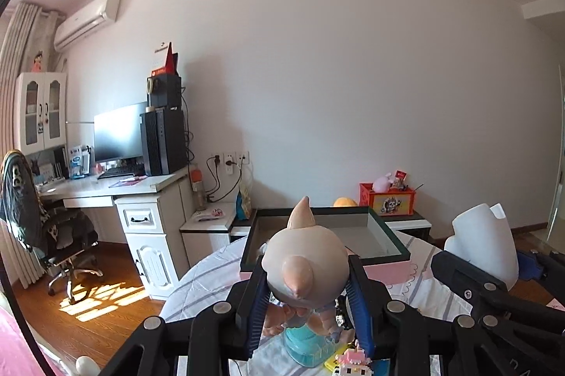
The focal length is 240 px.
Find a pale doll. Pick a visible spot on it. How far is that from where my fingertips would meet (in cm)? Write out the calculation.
Where the fingertips would meet: at (305, 262), depth: about 13.1 cm
Pale doll: at (306, 259), depth: about 9.0 cm
Ahead = object depth - fingertip depth = 9.0 - 13.1 = -4.1 cm
Right of the fingertips: about 0.0 cm
Down from the fingertips: about -1.2 cm
Straight-line distance = sqrt(ahead^2 + right^2 + down^2) = sqrt((-4.1)^2 + 0.0^2 + (-1.2)^2) = 4.3 cm
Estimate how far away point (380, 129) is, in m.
1.500
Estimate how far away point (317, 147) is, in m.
1.512
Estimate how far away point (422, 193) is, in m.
1.653
